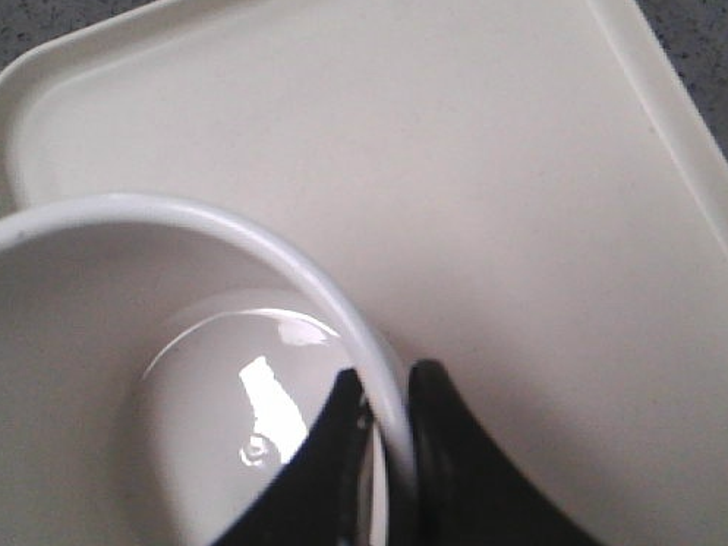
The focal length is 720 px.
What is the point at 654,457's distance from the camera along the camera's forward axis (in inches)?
8.74

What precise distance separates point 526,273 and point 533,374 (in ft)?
0.105

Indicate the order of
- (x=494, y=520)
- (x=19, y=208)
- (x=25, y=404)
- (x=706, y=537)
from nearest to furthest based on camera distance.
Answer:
(x=494, y=520) < (x=25, y=404) < (x=706, y=537) < (x=19, y=208)

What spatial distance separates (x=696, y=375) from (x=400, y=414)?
0.160m

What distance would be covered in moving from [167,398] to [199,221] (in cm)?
8.2

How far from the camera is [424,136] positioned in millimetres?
241

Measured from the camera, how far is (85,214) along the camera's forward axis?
11.5 centimetres

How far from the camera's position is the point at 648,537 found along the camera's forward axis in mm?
219

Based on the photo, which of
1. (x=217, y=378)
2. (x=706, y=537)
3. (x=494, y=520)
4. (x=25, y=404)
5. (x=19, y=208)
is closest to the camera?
(x=494, y=520)

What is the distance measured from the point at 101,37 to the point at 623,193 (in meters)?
0.181

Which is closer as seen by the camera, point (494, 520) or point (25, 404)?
point (494, 520)

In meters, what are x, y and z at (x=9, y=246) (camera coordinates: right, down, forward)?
(-0.056, -0.004, 0.117)

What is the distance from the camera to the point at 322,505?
0.253 feet

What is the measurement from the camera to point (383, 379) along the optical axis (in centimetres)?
10.5

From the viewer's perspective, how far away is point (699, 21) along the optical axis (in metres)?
0.245

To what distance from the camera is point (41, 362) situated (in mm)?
151

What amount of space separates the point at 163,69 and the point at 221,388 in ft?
0.409

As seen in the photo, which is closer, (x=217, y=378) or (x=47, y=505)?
(x=47, y=505)

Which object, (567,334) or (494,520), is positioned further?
(567,334)

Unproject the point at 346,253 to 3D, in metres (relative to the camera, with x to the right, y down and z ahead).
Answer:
(-0.006, -0.006, 0.236)

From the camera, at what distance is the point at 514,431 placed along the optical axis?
225 millimetres

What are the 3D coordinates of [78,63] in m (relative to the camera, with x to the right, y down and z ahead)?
(-0.097, -0.071, 0.246)

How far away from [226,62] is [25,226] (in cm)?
14.9
